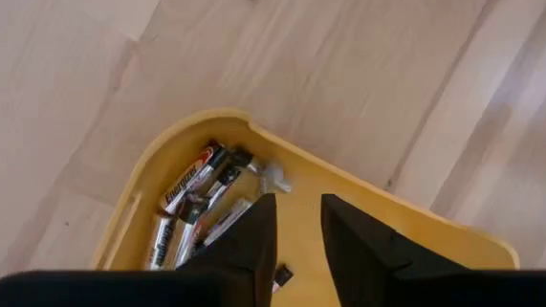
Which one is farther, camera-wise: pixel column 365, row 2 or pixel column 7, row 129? pixel column 365, row 2
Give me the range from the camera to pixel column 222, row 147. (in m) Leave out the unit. 0.195
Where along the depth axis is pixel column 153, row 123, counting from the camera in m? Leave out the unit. 0.184
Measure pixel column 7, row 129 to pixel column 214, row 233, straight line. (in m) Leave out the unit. 0.130
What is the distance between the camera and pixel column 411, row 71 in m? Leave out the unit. 0.226
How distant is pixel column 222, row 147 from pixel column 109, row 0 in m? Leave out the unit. 0.102
